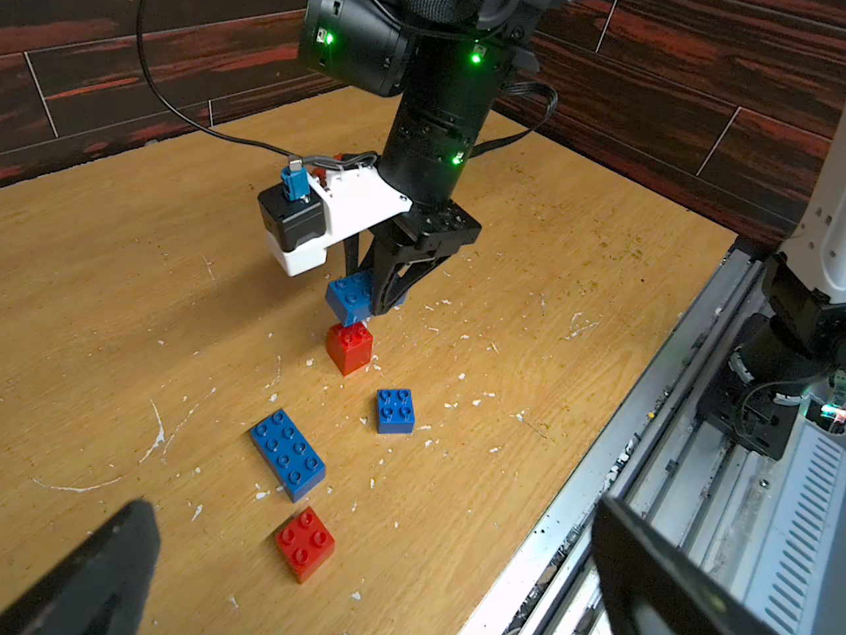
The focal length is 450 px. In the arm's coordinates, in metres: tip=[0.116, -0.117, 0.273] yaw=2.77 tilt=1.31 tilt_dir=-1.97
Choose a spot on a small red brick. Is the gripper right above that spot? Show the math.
Small red brick: pixel (349, 348)
Spot straight below the gripper: below the picture
Gap right in the picture ≈ 0.008 m
Gap up in the picture ≈ 0.226 m
Picture right, in the arm's axes = (cos(yaw), sin(yaw)) = (cos(2.77), sin(2.77)) = (-0.932, 0.363)
Picture up, in the arm's axes = (-sin(yaw), cos(yaw)) = (-0.363, -0.932)
Move = gap right · picture right + gap up · picture up = 0.008 · (-0.932, 0.363) + 0.226 · (-0.363, -0.932) = (-0.089, -0.208) m
Goal = tip + move = (0.116, -0.117) + (-0.089, -0.208) = (0.027, -0.325) m
Length of the move = √((-0.089)² + (-0.208)²) = 0.226 m
Lined up (within 0.02 m)? 0.226 ≥ 0.02, so no
